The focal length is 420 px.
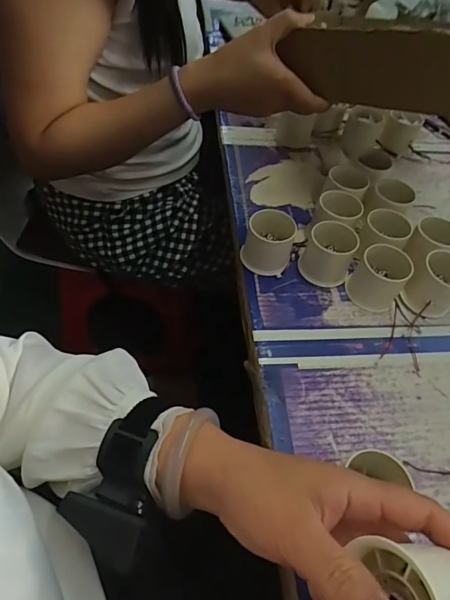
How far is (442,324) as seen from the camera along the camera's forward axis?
442 mm

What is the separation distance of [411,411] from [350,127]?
17.79 inches

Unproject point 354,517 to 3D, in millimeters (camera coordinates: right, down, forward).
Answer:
(68, 114, 218)

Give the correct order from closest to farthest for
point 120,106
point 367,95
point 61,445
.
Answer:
point 61,445 → point 367,95 → point 120,106

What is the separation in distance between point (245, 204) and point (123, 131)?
16.9 centimetres

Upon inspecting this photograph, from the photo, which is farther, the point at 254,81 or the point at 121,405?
the point at 254,81

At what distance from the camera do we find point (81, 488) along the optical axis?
0.292m

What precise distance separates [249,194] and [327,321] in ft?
0.688

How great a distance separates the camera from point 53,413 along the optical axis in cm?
28.1

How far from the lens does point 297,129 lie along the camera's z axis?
62.6 cm

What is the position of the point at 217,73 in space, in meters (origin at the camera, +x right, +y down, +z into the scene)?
(-0.008, -0.237, 0.435)

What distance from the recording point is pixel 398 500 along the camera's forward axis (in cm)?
21.7

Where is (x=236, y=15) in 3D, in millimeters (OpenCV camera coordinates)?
(23, -588, 862)

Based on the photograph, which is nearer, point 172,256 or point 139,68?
point 139,68

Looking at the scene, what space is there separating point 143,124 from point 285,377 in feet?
1.072

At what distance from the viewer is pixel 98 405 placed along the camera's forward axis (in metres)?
0.286

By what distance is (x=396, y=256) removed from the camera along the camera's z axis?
442mm

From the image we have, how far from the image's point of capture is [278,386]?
0.380 meters

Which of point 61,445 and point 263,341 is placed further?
point 263,341

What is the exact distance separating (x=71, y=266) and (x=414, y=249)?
58.3 cm

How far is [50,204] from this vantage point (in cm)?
68.0

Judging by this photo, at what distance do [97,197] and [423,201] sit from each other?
478 millimetres

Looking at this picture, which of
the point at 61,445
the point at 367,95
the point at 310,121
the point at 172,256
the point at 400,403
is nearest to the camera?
the point at 61,445
